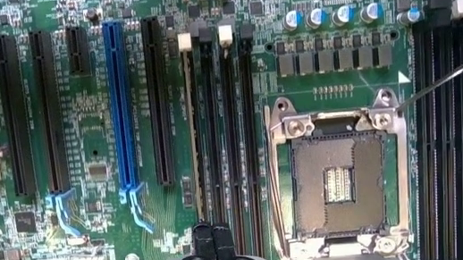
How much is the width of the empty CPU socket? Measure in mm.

approx. 48 mm

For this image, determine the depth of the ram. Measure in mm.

approx. 195 mm

